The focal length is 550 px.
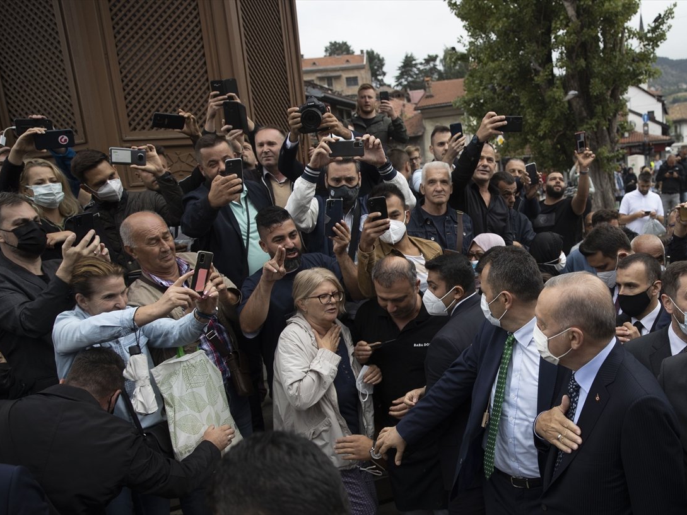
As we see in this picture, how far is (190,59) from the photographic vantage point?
698cm

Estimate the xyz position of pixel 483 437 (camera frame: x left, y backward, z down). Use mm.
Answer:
(-750, -2952, 962)

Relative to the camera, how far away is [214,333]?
364 centimetres

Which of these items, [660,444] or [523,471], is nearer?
[660,444]

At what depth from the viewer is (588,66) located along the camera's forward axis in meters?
16.0

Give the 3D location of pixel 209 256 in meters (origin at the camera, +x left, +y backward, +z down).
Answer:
(0.76, -3.18, 0.00)

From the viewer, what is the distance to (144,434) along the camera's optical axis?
123 inches

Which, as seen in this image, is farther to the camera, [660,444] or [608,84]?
[608,84]

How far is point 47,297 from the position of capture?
320 cm

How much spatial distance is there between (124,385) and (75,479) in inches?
29.4

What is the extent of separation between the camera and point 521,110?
17.8 m

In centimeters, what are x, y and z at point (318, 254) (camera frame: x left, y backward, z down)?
(19, -430, -2)

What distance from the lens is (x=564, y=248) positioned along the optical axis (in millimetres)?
6739

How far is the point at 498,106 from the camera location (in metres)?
18.1

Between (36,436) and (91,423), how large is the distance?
0.71 feet

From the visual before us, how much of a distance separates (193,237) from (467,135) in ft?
75.1

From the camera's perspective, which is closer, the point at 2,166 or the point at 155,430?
the point at 155,430

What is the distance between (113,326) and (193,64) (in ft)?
15.9

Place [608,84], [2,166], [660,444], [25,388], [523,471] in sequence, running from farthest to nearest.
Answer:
1. [608,84]
2. [2,166]
3. [25,388]
4. [523,471]
5. [660,444]

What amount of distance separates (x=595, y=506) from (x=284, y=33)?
23.7ft

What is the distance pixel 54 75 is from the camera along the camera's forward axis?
6.81m

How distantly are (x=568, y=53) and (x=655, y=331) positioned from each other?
601 inches

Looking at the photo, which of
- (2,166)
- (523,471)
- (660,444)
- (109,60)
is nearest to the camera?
(660,444)
